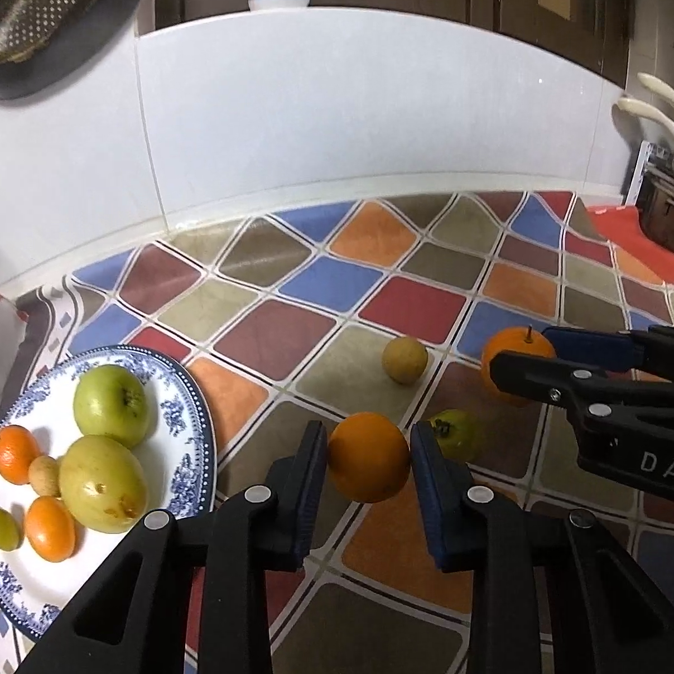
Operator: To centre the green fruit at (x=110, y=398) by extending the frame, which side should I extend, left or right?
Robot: left
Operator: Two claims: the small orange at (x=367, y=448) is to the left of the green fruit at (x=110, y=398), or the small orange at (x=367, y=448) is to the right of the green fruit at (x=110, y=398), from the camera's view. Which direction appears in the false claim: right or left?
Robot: left
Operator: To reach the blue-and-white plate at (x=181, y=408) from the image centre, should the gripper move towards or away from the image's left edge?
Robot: towards
